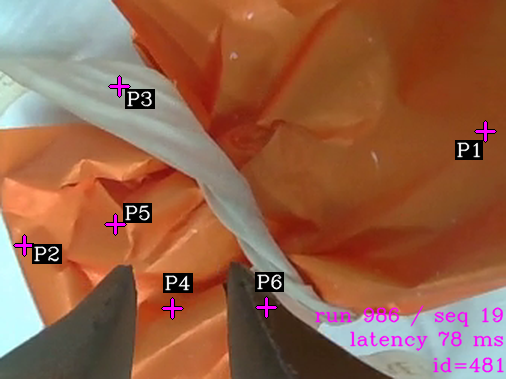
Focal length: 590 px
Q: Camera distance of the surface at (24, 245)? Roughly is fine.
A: 0.22 metres.
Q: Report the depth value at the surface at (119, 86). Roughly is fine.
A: 0.19 metres.
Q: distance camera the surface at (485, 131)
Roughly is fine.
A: 0.15 metres.
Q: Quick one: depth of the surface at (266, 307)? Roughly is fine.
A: 0.11 metres.
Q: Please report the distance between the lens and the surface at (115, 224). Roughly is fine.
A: 0.19 metres.
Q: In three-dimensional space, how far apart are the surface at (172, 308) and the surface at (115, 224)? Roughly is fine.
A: 0.04 metres.
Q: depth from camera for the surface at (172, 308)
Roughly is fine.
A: 0.20 metres.
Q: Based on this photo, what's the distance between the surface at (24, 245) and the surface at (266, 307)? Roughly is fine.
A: 0.14 metres.
